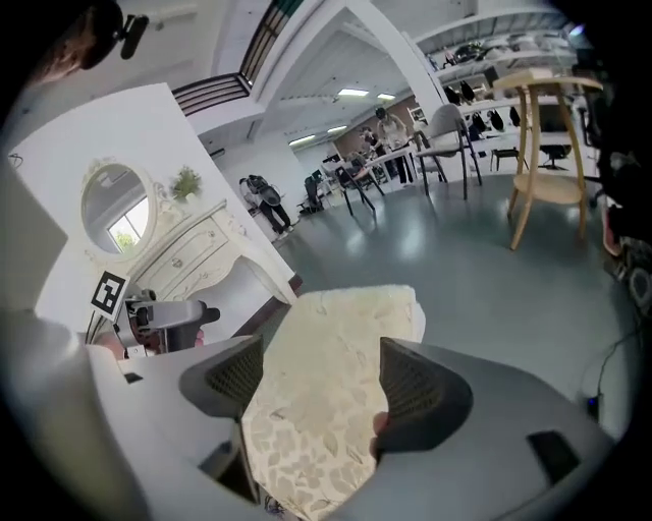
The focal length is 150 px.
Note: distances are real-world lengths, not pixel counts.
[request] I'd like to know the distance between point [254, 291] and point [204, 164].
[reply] 93.8 cm
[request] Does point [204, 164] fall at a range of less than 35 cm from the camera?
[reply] no
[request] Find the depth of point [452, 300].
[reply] 54.1 cm
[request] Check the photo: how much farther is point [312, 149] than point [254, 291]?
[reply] 416.2 cm
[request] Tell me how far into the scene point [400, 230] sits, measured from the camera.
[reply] 115.5 cm
